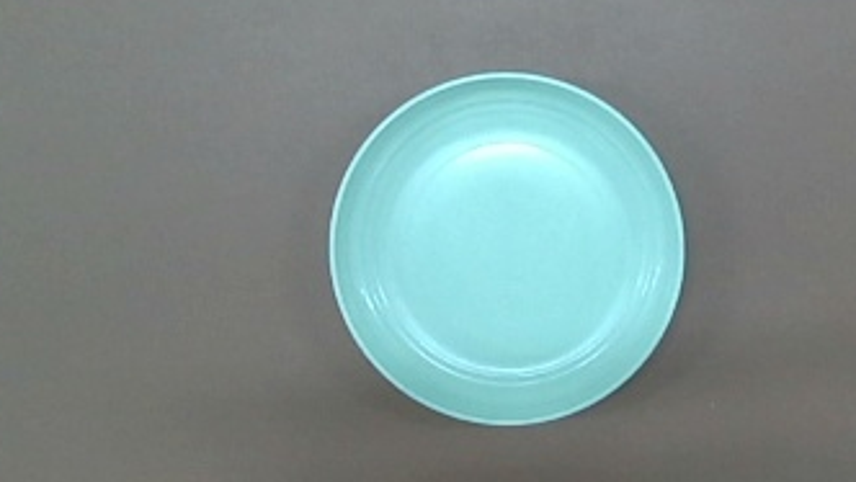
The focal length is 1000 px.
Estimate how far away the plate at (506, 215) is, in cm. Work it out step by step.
Actual size ≈ 19.6 cm
Opposite edges: (506, 73), (506, 424)
Size in pixels = 424 − 73 = 351 px
Distance = focal length × actual size ÷ size in pixels = 1000 × 19.6 ÷ 351 = 55.8 cm
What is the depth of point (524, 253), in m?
0.574
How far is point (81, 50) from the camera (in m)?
0.569
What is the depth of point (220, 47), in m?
0.570
